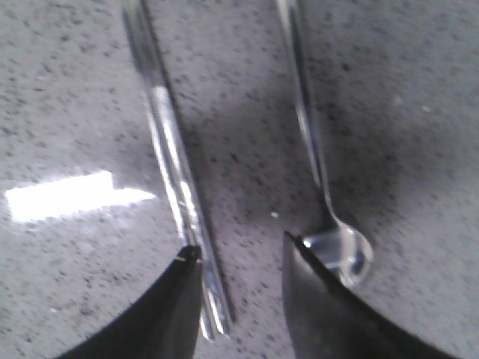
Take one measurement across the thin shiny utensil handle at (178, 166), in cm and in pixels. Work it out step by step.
Real size ≈ 1.2 cm
Endpoints: (161, 171), (188, 164)
Apparent size = √((188 - 161)² + (171 - 164)²) = 28 px
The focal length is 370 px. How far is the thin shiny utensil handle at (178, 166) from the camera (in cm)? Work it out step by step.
Distance from the camera = focal length × real size / apparent size = 370 × 1.2 / 28 = 15.9 cm
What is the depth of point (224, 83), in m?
0.15
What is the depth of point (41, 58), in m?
0.14
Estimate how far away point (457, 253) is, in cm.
17.9
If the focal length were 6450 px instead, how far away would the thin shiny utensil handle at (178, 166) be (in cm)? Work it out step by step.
Distance from the camera = focal length × real size / apparent size = 6450 × 1.2 / 28 = 276.4 cm
